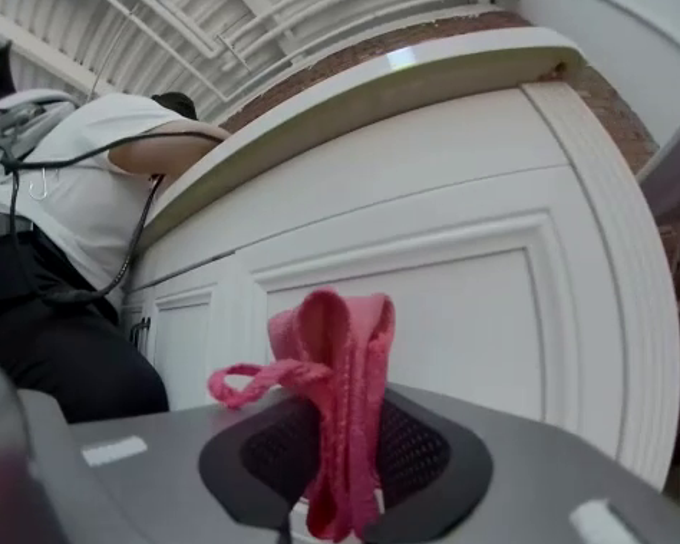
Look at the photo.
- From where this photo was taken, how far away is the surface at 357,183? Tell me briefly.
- Roughly 162 mm from the viewpoint.
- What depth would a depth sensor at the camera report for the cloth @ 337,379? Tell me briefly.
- 81 mm, roughly.
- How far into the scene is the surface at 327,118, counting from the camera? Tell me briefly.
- I'd say 172 mm.
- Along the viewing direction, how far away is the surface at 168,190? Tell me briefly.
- 297 mm from the camera.
